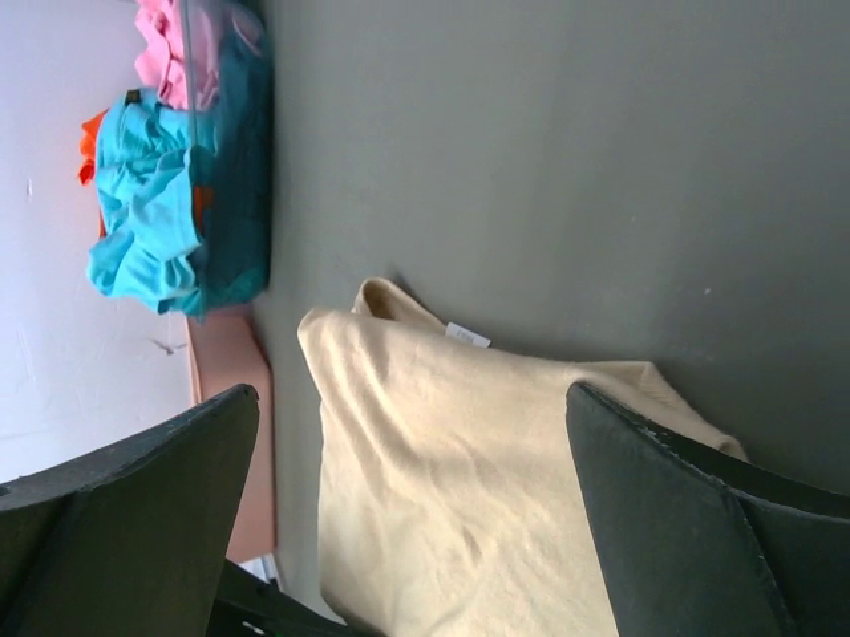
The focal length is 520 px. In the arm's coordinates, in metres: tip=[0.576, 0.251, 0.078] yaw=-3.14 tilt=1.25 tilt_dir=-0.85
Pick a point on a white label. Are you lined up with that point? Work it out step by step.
White label: pixel (458, 332)
Going straight down, the gripper lands at: (500, 384)
Error right in the image: about -0.054 m
Error up in the image: about 0.011 m
Image right, in the arm's axes = (cos(yaw), sin(yaw)) = (cos(-3.14), sin(-3.14)) = (-1.000, -0.002)
Image up, in the arm's axes = (-sin(yaw), cos(yaw)) = (0.002, -1.000)
Move = error right * image right + error up * image up = -0.054 * (-1.000, -0.002) + 0.011 * (0.002, -1.000) = (0.054, -0.011) m
Target = tip + move = (0.576, 0.251) + (0.054, -0.011) = (0.630, 0.240) m
Distance to move = sqrt(0.054^2 + (-0.011)^2) = 0.055 m
Lined up (within 0.02 m)? 0.055 >= 0.02, so no
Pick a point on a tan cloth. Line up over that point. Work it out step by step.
Tan cloth: pixel (456, 531)
Going straight down, the gripper lands at: (500, 384)
Error right in the image: about -0.015 m
Error up in the image: about -0.053 m
Image right, in the arm's axes = (cos(yaw), sin(yaw)) = (cos(-3.14), sin(-3.14)) = (-1.000, -0.002)
Image up, in the arm's axes = (-sin(yaw), cos(yaw)) = (0.002, -1.000)
Move = error right * image right + error up * image up = -0.015 * (-1.000, -0.002) + (-0.053) * (0.002, -1.000) = (0.015, 0.053) m
Target = tip + move = (0.576, 0.251) + (0.015, 0.053) = (0.591, 0.304) m
Distance to move = sqrt(0.015^2 + 0.053^2) = 0.055 m
Lined up to begin with (within 0.02 m)? 0.055 >= 0.02, so no
